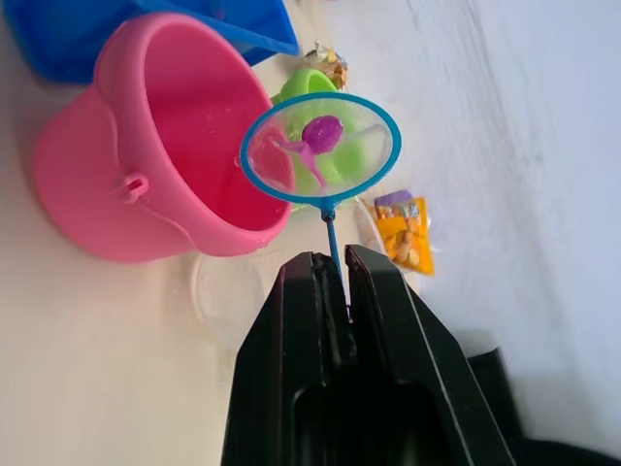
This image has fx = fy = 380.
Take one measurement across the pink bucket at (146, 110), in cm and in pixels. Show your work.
Real size ≈ 10.0 cm
Edges: (130, 22), (173, 254)
Size in the image = √((173 - 130)² + (254 - 22)²) = 236 px
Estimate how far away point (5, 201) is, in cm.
17.5
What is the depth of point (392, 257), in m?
0.610
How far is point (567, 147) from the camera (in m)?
0.656
